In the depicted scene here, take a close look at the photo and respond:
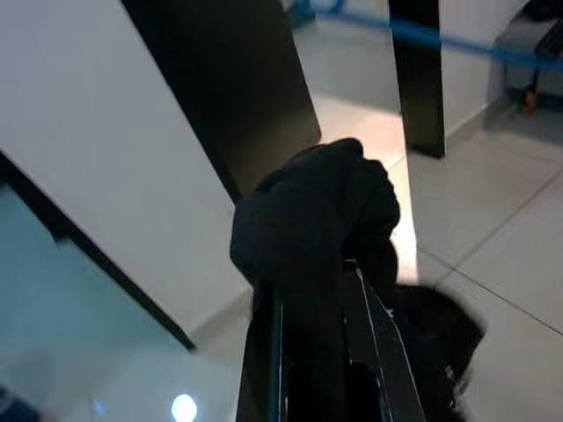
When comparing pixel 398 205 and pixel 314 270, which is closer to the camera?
pixel 314 270

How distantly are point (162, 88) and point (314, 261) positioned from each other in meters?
0.824

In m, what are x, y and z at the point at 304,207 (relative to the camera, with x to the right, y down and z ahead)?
(0.005, 0.000, 0.086)

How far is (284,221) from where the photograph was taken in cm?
8.2

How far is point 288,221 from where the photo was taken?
82 millimetres

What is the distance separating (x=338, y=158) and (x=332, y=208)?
0.092 ft

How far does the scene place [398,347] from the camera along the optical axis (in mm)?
70

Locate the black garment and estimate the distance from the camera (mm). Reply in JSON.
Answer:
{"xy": [313, 219], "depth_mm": 84}

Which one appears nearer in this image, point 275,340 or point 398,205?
point 275,340

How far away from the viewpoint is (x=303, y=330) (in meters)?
0.070

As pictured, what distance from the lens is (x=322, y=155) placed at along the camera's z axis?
0.386 ft

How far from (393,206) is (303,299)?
0.065 meters

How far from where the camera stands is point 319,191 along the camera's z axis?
3.85 inches

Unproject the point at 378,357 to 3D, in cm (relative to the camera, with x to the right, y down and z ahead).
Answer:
(1.8, 2.8, 6.7)

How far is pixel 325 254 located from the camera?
0.259 ft

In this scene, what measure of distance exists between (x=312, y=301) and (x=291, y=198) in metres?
0.027

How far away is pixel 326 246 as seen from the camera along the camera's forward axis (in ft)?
0.265

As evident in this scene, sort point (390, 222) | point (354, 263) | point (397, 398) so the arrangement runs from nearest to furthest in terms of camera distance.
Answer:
point (397, 398) < point (354, 263) < point (390, 222)
